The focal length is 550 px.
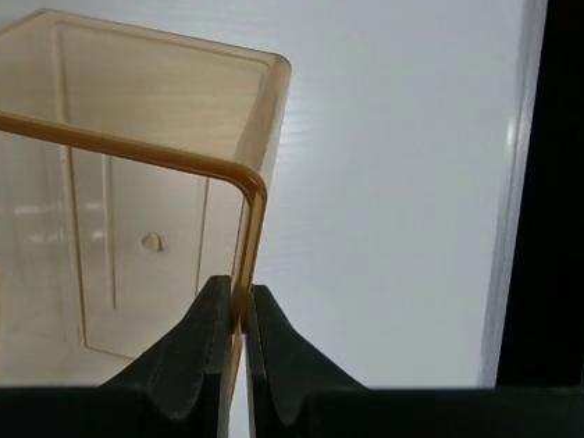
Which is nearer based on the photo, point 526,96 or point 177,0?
point 177,0

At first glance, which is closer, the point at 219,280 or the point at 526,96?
the point at 219,280

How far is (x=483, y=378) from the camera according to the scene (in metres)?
0.400

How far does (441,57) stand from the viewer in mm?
327

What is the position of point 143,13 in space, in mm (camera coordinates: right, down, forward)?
(-72, -100, 259)

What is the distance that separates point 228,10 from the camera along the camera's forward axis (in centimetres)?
27.3

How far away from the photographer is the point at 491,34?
13.21 inches

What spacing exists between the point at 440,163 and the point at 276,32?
0.131 metres

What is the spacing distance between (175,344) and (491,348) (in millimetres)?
348

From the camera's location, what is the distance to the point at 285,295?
324 mm

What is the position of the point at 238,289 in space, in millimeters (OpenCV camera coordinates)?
(-13, 17, 129)

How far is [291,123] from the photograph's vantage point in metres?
0.300

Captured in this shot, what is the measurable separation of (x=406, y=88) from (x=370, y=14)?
1.86 inches

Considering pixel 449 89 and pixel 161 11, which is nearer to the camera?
pixel 161 11

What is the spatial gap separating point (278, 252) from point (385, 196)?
7.4cm

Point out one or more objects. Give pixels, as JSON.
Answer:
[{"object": "translucent tan tray", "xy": [68, 195]}]

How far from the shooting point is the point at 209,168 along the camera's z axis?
0.385ft

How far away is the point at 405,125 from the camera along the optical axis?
32.8 centimetres
